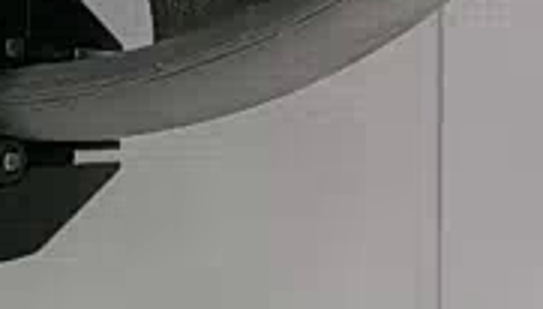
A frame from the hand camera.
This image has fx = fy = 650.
Prompt: Between the surface at 382,142 and the surface at 73,244, what's closest to the camera? Tell me briefly.
Response: The surface at 382,142 sits closer.

Prompt: In this photo, does the surface at 364,64 lie less than 70 cm from the point the shot was taken from? True or false?
Response: True

Prompt: Find the distance between the surface at 382,142 and the surface at 73,244. Tell me briefly.
Response: Roughly 20.2 cm.

